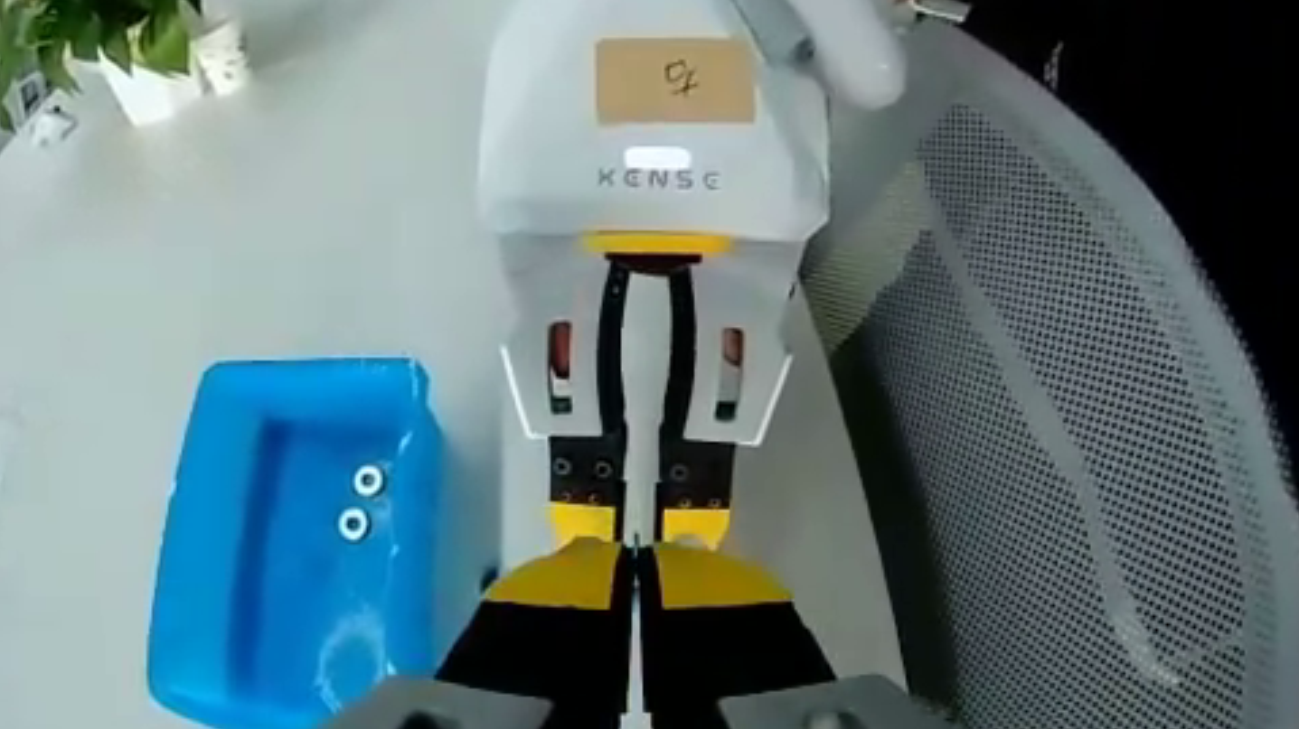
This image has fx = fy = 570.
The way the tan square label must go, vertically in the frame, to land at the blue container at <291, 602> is down.
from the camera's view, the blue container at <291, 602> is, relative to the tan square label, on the left.
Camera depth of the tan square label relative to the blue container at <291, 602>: closer.
